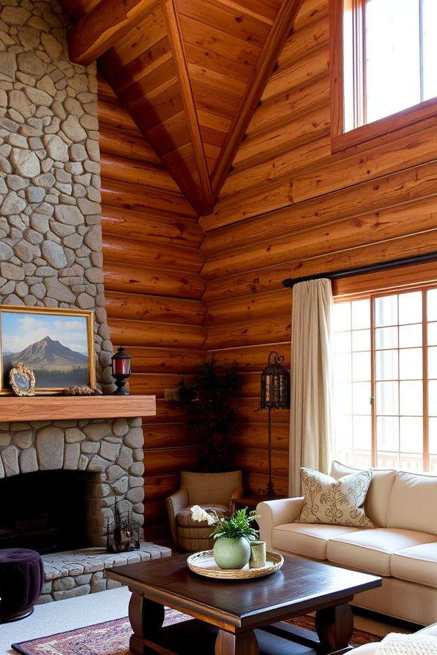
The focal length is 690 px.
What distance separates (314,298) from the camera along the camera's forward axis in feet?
20.3

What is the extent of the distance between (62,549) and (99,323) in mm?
2022

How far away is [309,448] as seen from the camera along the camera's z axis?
6.02 m

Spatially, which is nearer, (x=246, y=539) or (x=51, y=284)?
(x=246, y=539)

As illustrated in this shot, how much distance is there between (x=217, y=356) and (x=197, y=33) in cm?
314

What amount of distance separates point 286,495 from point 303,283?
2.04 metres

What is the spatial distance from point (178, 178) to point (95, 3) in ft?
5.99

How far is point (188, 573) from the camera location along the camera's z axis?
3.80 meters

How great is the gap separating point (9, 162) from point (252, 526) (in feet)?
12.0

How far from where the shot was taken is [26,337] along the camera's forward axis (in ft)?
18.8

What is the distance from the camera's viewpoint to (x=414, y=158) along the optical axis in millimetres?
5456

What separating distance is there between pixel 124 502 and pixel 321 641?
2741 millimetres

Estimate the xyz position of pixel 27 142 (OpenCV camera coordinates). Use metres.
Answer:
(-1.61, -1.55, 6.05)

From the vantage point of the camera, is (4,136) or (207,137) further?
(207,137)

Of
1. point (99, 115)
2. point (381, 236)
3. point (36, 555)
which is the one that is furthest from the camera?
point (99, 115)

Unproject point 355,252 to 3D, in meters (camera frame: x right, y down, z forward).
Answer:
(1.18, -0.63, 5.95)

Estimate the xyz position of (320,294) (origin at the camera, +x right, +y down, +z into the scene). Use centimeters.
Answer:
(91, -28, 612)

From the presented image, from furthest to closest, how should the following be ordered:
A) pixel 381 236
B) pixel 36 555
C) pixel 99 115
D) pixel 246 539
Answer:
pixel 99 115 → pixel 381 236 → pixel 36 555 → pixel 246 539

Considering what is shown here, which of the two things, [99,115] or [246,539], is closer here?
[246,539]

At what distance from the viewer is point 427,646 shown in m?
2.15

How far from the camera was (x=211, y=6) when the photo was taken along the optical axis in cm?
630

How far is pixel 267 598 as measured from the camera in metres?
3.26

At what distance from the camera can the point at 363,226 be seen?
5.86 m
